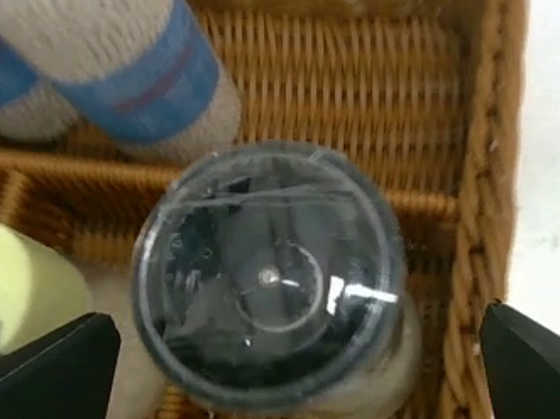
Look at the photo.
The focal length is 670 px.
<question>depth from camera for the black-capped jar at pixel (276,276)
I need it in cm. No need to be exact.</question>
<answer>15</answer>
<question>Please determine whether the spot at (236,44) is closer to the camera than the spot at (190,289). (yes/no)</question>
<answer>No.</answer>
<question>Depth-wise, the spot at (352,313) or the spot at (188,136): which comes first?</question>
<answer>spot at (352,313)</answer>
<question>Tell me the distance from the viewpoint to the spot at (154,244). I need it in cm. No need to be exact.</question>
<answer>16</answer>
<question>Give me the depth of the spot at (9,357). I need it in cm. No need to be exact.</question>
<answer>12</answer>
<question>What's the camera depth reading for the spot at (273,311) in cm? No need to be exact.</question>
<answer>15</answer>
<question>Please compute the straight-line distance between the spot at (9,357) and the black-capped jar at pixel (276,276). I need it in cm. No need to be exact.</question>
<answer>6</answer>
